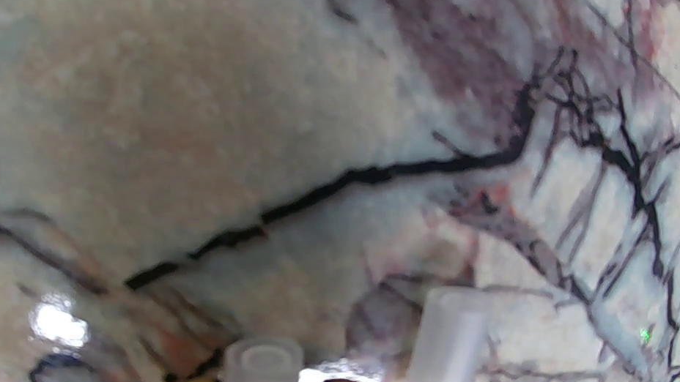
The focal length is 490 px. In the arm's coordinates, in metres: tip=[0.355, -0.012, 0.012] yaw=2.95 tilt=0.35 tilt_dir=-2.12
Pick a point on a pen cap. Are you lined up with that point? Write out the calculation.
Pen cap: pixel (262, 366)
Going straight down, the gripper lands at: (247, 379)
Gap right in the picture: about 0.004 m
Gap up in the picture: about 0.003 m
Picture right, in the arm's axes = (cos(yaw), sin(yaw)) = (cos(2.95), sin(2.95)) = (-0.982, 0.190)
Picture up, in the arm's axes = (-sin(yaw), cos(yaw)) = (-0.190, -0.982)
Move = gap right * picture right + gap up * picture up = 0.004 * (-0.982, 0.190) + 0.003 * (-0.190, -0.982) = (-0.004, -0.002) m
Goal = tip + move = (0.355, -0.012) + (-0.004, -0.002) = (0.351, -0.014) m
Length of the move = sqrt((-0.004)^2 + (-0.002)^2) = 0.004 m
Lined up (within 0.02 m)? 0.004 < 0.02, so yes
